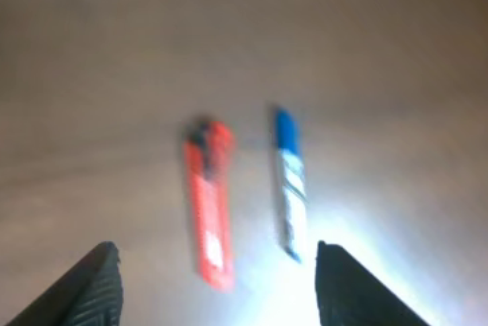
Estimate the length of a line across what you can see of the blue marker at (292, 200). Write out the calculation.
Actual span ≈ 14.3 cm
Opposite edges: (286, 111), (297, 261)
Apparent span = √((297 − 286)² + (261 − 111)²) = 150 px
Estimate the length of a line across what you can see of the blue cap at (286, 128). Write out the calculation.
Actual span ≈ 3.8 cm
Opposite edges: (285, 110), (288, 151)
Apparent span = √((288 − 285)² + (151 − 110)²) = 41 px
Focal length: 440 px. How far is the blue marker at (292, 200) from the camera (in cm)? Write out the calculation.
Depth = focal length × actual span / apparent span = 440 × 14.3 / 150 = 41.9 cm
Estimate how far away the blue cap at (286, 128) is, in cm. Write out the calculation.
Depth = focal length × actual span / apparent span = 440 × 3.8 / 41 = 40.8 cm
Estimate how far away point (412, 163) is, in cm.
46.6
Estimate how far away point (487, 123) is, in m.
0.49
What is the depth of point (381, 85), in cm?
45.8
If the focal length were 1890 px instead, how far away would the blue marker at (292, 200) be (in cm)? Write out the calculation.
Depth = focal length × actual span / apparent span = 1890 × 14.3 / 150 = 180.2 cm
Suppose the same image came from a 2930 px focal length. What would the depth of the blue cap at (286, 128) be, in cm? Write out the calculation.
Depth = focal length × actual span / apparent span = 2930 × 3.8 / 41 = 271.6 cm
